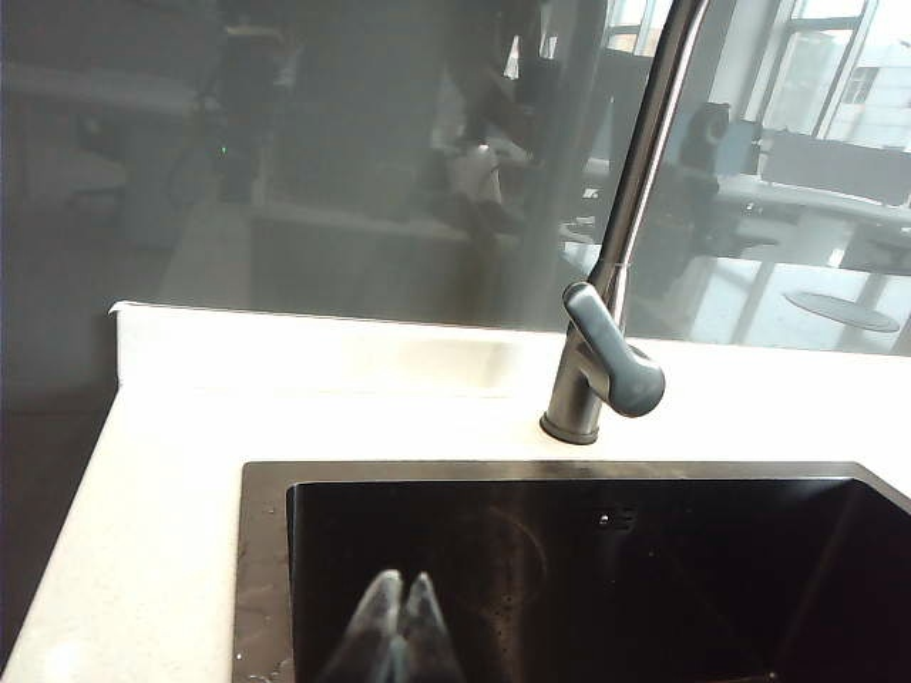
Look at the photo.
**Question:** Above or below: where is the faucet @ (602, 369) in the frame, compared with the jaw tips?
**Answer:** The faucet @ (602, 369) appears above the jaw tips in the frame.

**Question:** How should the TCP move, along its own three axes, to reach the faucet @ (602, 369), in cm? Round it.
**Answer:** Go 10 centimeters to the right, 14 centimeters down and 30 centimeters forward.

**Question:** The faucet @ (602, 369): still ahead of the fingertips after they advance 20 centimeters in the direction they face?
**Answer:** yes

